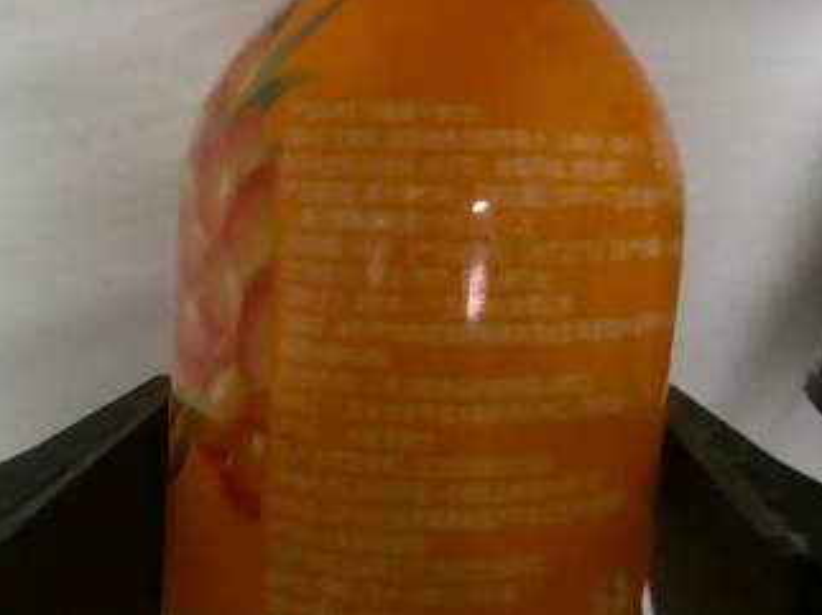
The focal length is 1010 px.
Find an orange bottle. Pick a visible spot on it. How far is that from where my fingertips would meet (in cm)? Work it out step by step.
Where the fingertips would meet: at (409, 403), depth ≈ 14.9 cm
Orange bottle: at (427, 361), depth ≈ 10.0 cm
Forward = object depth − fingertip depth = 10.0 − 14.9 = -4.9 cm
Right of the fingertips ≈ 0.4 cm
Down from the fingertips ≈ -1.0 cm
Total distance = √(forward² + right² + down²) = √((-4.9)² + 0.4² + (-1.0)²) = 5.0 cm
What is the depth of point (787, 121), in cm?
16.3
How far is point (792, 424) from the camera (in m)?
0.185
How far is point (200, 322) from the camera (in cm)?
11.0
